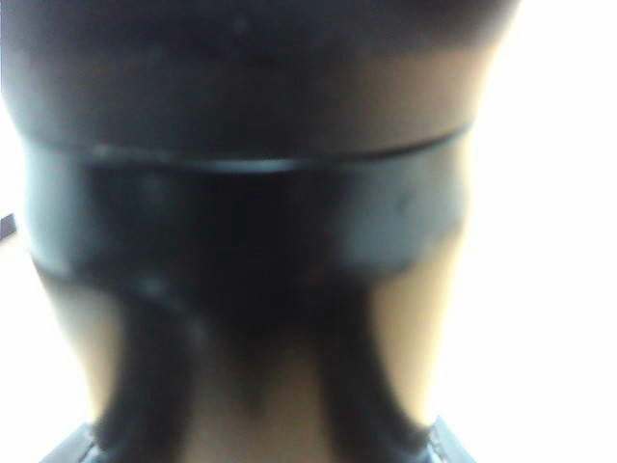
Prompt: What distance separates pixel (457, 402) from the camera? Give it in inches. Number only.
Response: 16.5

